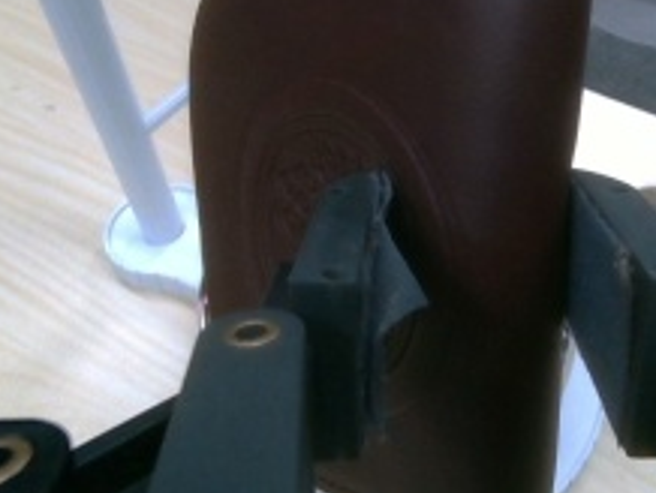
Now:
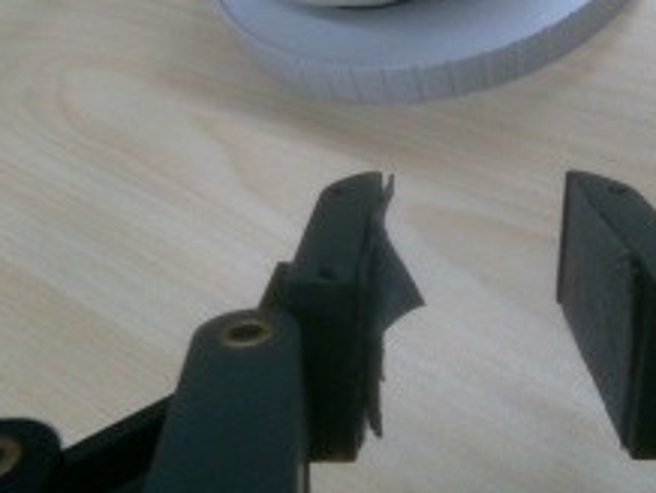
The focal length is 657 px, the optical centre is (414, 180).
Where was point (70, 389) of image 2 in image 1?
out of view
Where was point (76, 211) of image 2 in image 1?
out of view
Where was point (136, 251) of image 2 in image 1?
out of view
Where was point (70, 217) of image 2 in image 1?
out of view
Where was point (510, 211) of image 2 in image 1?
out of view
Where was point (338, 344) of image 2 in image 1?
on the gripper
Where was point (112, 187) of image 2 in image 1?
out of view
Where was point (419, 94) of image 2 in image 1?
out of view
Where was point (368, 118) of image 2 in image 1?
out of view
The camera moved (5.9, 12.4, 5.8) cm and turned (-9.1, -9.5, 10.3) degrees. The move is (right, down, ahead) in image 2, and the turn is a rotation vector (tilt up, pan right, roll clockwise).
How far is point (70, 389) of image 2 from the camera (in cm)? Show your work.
Match in image 1: out of view, so can't triangulate
Estimated depth ≈ 17.6 cm
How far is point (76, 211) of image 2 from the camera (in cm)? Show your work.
Match in image 1: out of view, so can't triangulate
Estimated depth ≈ 21.0 cm
